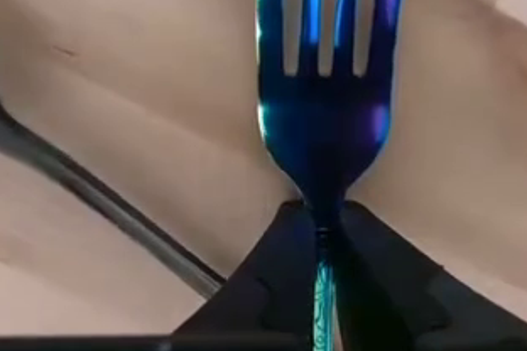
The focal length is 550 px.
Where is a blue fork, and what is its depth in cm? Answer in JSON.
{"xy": [323, 112], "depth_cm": 9.2}
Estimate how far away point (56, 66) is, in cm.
9.7
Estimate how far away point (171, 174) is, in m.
0.103
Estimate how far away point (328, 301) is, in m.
0.099
